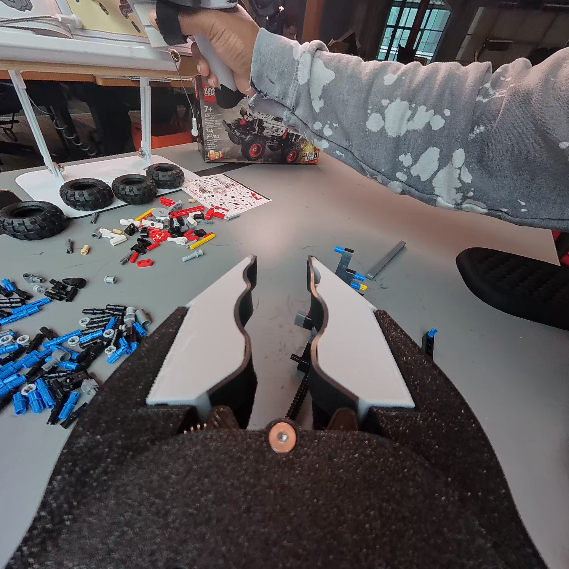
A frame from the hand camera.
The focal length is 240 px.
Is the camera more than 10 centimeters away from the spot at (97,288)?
Yes
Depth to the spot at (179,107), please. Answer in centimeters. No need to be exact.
198
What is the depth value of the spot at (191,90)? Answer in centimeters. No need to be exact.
51
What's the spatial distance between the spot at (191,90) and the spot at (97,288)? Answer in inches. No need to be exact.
19
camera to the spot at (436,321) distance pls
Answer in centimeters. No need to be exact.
26
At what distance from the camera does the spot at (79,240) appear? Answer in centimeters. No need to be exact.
28
